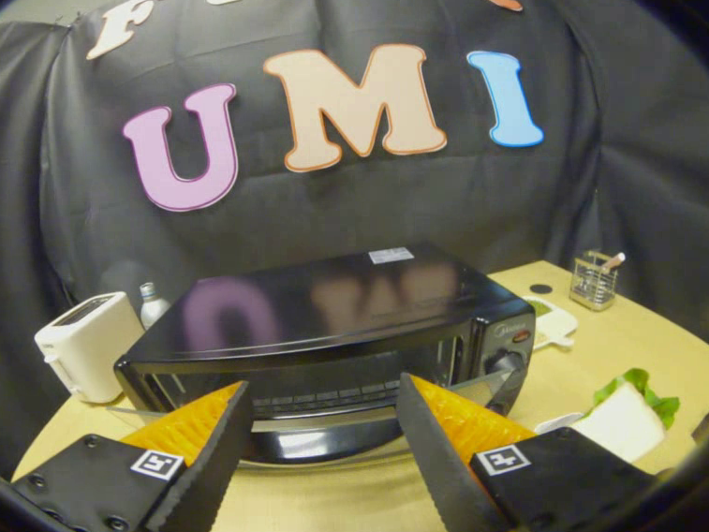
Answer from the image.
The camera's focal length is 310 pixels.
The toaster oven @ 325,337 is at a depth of 0.207 m.
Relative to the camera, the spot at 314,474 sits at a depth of 0.250 m.
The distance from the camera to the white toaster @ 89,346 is 0.332 m.
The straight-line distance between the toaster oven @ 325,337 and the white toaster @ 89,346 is 0.424 m.
